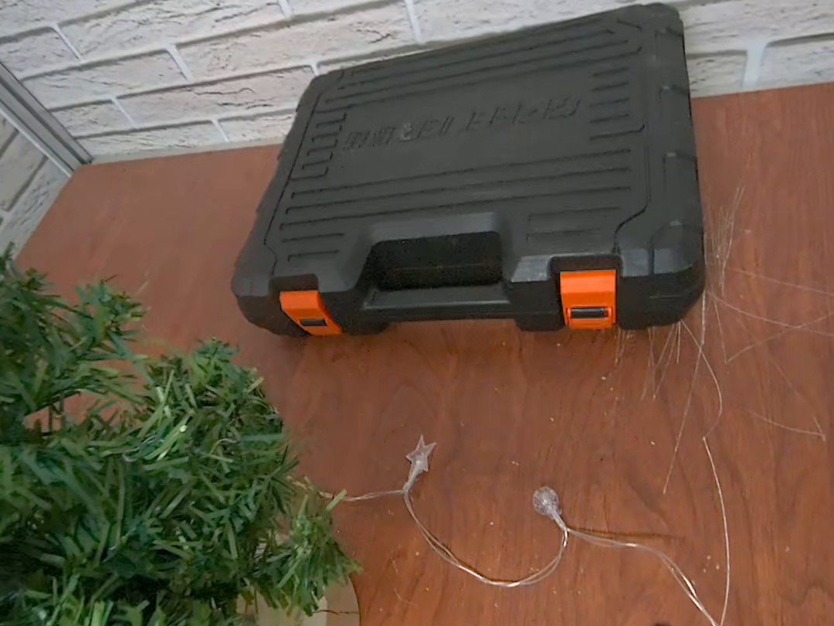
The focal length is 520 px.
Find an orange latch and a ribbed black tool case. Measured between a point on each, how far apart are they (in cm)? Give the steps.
Orange latch: at (590, 289), depth ≈ 33.8 cm
Ribbed black tool case: at (487, 173), depth ≈ 38.6 cm
Offset across the image ≈ 10.6 cm
Depth offset = 38.6 - 33.8 = 4.8 cm
Straight-line distance = √(offset across the image² + depth offset²) = √(10.6² + 4.8²) = 11.6 cm
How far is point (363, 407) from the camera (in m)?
0.420
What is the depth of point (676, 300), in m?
0.334
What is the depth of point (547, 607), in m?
0.316
